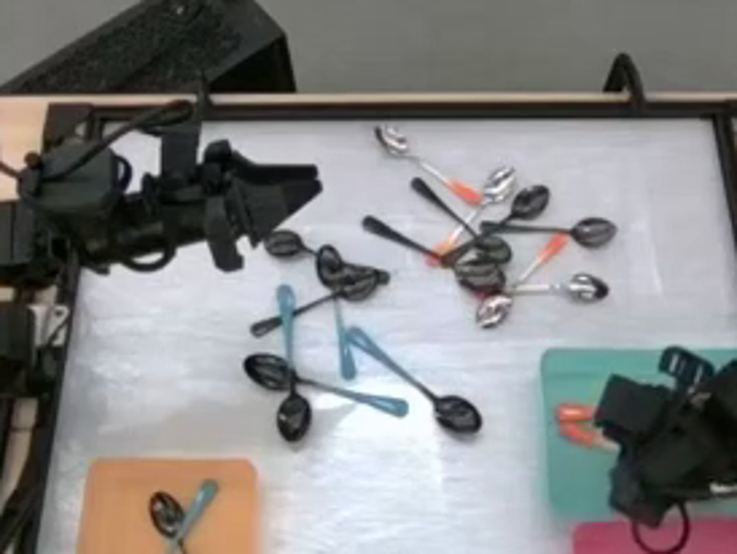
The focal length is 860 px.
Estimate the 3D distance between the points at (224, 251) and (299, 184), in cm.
9.8
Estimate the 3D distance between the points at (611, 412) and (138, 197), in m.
0.486
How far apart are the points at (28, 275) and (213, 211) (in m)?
0.184
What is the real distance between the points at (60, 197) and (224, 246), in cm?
12.6
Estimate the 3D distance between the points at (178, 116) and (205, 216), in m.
0.113
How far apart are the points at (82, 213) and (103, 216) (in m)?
0.021
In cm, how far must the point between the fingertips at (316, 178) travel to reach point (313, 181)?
2.2
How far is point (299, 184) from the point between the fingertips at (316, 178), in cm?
3.0
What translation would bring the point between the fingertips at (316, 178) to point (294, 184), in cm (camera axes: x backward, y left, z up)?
2.9, 1.6, -0.6
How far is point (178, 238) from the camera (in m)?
0.730
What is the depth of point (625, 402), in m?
0.836
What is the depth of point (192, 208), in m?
0.721
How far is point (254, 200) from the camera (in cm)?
72.3
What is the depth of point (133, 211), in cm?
71.9
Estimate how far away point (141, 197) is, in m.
0.725
